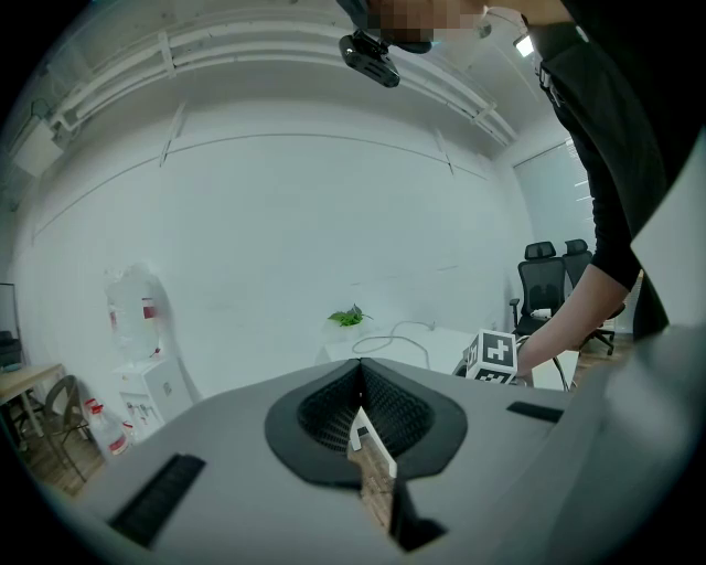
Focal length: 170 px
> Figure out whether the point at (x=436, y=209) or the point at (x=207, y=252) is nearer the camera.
The point at (x=207, y=252)
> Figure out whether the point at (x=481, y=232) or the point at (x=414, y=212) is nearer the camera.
The point at (x=414, y=212)
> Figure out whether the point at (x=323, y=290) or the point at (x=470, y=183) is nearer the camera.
The point at (x=323, y=290)
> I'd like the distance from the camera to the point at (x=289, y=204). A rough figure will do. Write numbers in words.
Eighty-eight centimetres
